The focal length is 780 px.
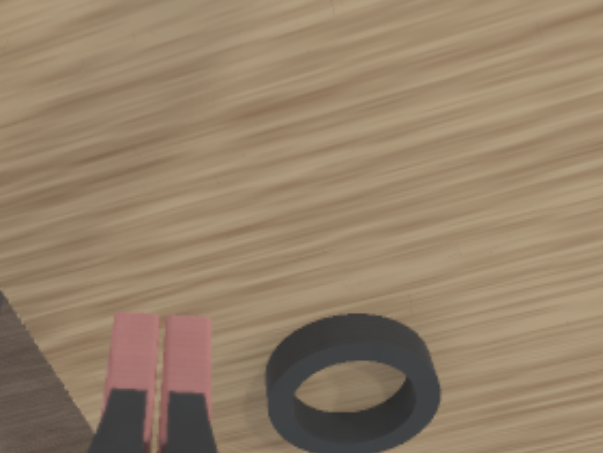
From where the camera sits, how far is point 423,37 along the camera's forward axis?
37.1cm

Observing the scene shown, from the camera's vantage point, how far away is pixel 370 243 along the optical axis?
44.6 centimetres

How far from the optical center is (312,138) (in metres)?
0.40

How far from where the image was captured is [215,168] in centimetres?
40.3

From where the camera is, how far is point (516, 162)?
42.2 centimetres

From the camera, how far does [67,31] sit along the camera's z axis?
347 mm

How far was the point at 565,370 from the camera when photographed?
1.731ft
